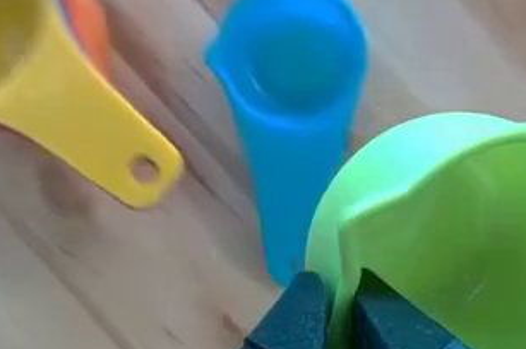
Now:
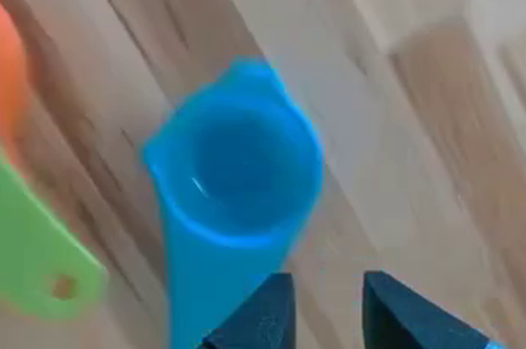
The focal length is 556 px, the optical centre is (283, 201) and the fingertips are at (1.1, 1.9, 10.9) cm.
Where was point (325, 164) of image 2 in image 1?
[368, 42]
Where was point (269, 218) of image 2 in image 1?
[326, 97]
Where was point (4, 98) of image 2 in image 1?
[90, 35]
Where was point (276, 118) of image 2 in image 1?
[317, 6]
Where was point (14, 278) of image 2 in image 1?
[107, 166]
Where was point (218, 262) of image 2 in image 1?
[288, 148]
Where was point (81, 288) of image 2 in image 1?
[160, 170]
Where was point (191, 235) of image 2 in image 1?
[260, 126]
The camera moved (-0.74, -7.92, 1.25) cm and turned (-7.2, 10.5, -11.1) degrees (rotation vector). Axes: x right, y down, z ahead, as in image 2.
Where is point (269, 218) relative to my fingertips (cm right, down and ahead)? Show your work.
Match in image 1: (326, 97)
Lens distortion: small
With the camera's turn undone = (326, 97) rotated by (7.2, -10.5, 11.1) degrees = (251, 24)
Parallax in y = 24 − 218 = -194 px
Pixels from centre = 24 − 201 = -177 px
Depth = (focal length × move down − pixels from centre × move ahead) ÷ parallax = (556 × (-7.92) − (-177) × 1.25) ÷ (-194) = (-4403.52 − (-221.25)) ÷ (-194) = -4182.27 ÷ (-194) = 21.6 cm
Right of the camera = (x − centre x) × depth ÷ focal length = (269 − 283) × 21.6 ÷ 556 = -0.5 cm
Down from the camera = (y − centre y) × depth ÷ focal length = (218 − 201) × 21.6 ÷ 556 = 0.7 cm
Offset = (right, down, depth) − fingertips = (-0.5, 0.7, 21.6) − (1.1, 1.9, 10.9) = (-1.6, -1.2, 10.7) cm
Between the fingers? no
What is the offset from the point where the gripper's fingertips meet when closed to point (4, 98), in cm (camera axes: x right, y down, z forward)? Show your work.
Match in image 1: (90, 35)
Lens distortion: small
With the camera's turn undone = (90, 35) rotated by (7.2, -10.5, 11.1) degrees = (2, -113)
Parallax in y = -113 − 98 = -211 px
Pixels from centre = -113 − 201 = -314 px
Depth = (focal length × move down − pixels from centre × move ahead) ÷ parallax = (556 × (-7.92) − (-314) × 1.25) ÷ (-211) = (-4403.52 − (-392.5)) ÷ (-211) = -4011.02 ÷ (-211) = 19.0 cm
Right of the camera = (x − centre x) × depth ÷ focal length = (4 − 283) × 19.0 ÷ 556 = -9.5 cm
Down from the camera = (y − centre y) × depth ÷ focal length = (98 − 201) × 19.0 ÷ 556 = -3.5 cm
Offset = (right, down, depth) − fingertips = (-9.5, -3.5, 19.0) − (1.1, 1.9, 10.9) = (-10.6, -5.4, 8.1) cm
Between the fingers? no
